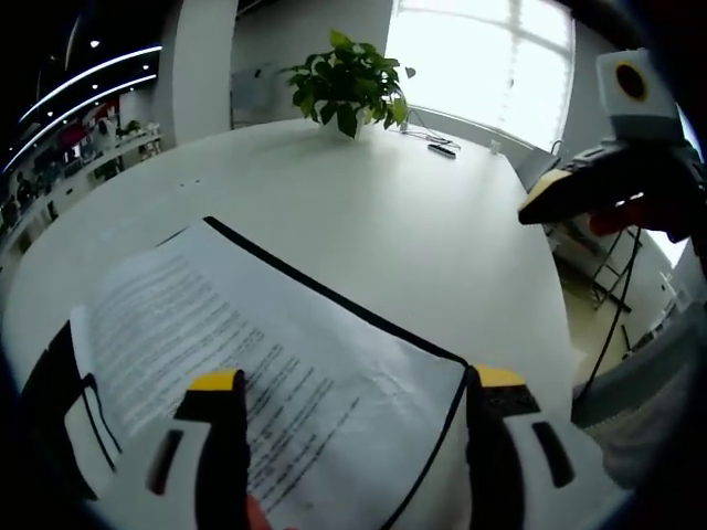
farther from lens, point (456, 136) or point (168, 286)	point (456, 136)
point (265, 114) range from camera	238.1 cm
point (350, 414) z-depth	10.3 cm
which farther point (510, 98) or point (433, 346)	point (510, 98)
